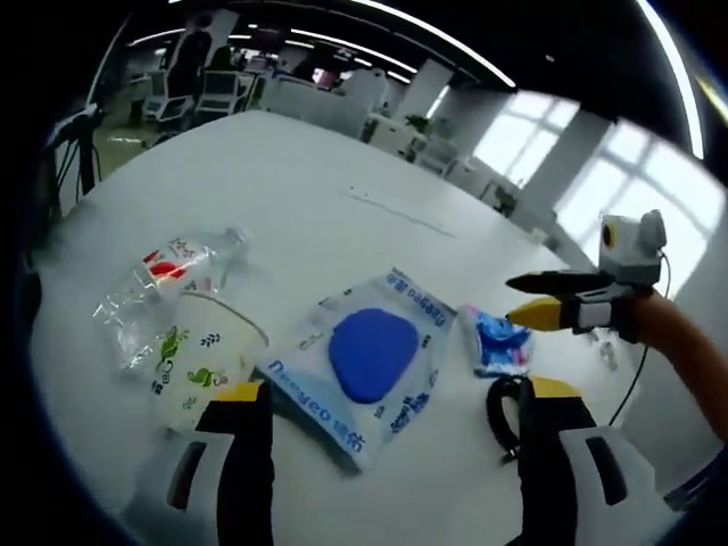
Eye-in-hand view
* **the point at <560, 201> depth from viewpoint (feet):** 7.2
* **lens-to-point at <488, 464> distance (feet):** 0.6
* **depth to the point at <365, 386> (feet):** 0.6
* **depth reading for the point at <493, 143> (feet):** 11.2
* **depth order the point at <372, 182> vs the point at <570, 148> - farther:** point at <570, 148>
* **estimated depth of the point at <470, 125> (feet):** 13.3
